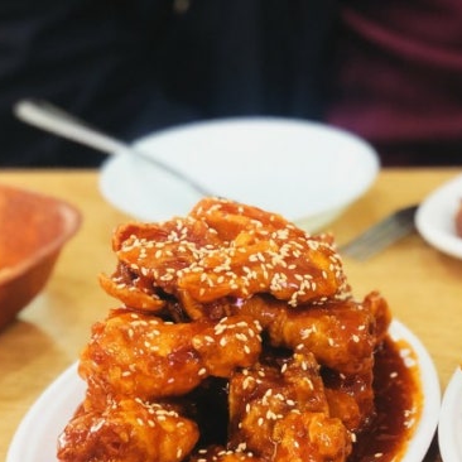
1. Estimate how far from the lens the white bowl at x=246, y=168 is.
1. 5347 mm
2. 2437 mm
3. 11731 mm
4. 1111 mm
4. 1111 mm
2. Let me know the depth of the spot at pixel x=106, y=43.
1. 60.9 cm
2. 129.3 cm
2. 129.3 cm
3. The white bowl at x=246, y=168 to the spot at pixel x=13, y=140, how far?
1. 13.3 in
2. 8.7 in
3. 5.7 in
1. 13.3 in
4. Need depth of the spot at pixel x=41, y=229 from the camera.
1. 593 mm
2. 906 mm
2. 906 mm
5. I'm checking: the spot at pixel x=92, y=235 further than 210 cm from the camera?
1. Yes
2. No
2. No
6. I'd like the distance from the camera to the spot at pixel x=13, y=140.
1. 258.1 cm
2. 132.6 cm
2. 132.6 cm
